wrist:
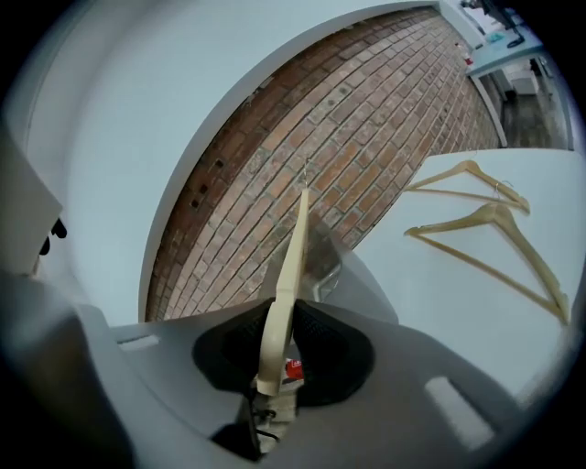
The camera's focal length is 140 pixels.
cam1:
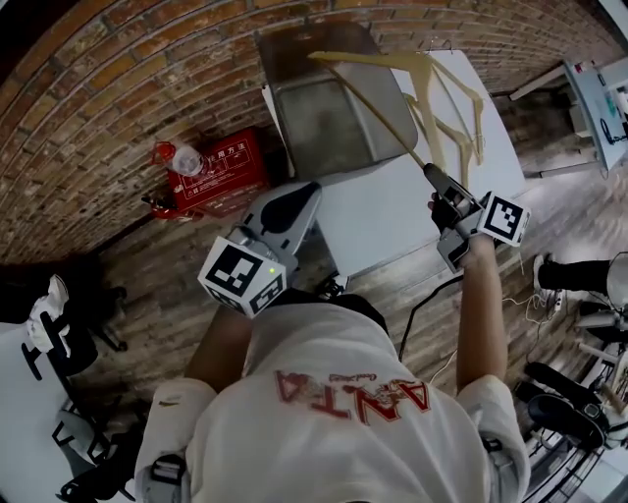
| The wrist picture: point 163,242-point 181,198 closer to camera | point 181,198 |
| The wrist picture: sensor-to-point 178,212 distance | 54.4 centimeters |
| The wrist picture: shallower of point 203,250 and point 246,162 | point 246,162 |
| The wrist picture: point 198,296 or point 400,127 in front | point 400,127 |
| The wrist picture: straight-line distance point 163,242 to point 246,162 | 62.8 centimeters |
